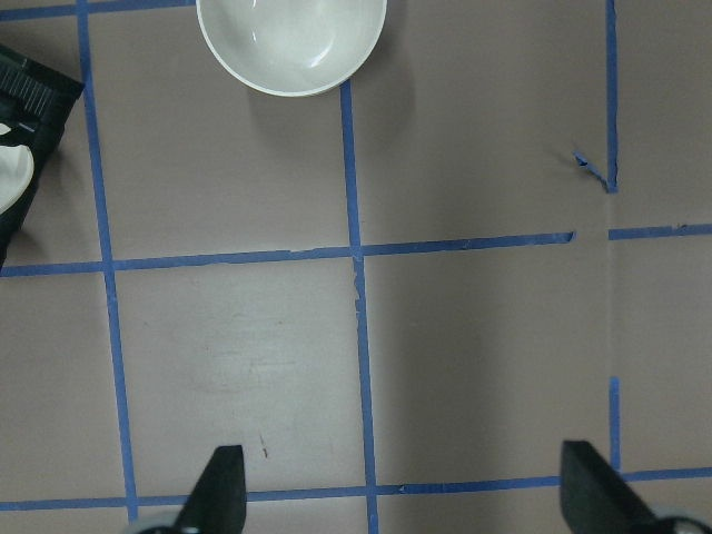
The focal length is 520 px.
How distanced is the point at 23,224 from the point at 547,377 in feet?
1.726

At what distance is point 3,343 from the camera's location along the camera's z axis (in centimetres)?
50.8

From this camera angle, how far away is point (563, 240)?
1.589 ft

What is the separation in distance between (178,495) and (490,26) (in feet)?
1.780

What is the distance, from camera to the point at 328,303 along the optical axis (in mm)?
497

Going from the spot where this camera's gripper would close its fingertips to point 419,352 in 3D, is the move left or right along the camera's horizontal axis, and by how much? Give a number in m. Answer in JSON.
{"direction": "right", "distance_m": 0.047}

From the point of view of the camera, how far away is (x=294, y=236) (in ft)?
1.612

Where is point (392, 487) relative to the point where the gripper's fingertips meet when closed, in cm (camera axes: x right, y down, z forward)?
(2.1, 16.0, 35.2)

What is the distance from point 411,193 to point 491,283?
0.114 metres

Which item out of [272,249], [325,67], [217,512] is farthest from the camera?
[272,249]

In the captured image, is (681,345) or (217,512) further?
(681,345)

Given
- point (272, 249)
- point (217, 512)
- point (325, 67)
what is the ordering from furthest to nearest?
1. point (272, 249)
2. point (325, 67)
3. point (217, 512)

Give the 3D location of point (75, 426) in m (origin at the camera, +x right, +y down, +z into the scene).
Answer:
(-0.283, 0.157, 0.514)

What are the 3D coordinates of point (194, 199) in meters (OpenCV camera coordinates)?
(-0.156, -0.066, 0.490)

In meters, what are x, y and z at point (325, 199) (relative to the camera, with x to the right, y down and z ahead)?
(-0.032, -0.066, 0.487)

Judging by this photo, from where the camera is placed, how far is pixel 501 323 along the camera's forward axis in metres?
0.494

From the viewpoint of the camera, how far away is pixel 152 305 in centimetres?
50.1

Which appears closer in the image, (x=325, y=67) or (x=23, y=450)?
(x=325, y=67)

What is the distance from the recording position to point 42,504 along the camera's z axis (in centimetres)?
52.2

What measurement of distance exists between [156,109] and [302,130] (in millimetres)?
138

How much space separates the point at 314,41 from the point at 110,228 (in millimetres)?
260

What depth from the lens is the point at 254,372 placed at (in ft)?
1.656

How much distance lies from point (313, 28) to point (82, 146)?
24.3 cm

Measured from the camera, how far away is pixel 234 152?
485mm

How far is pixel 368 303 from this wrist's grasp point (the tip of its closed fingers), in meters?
0.336

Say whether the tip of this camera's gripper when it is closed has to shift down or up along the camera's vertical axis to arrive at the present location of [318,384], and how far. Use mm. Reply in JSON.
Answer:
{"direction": "down", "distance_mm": 55}

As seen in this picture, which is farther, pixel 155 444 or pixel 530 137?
pixel 155 444
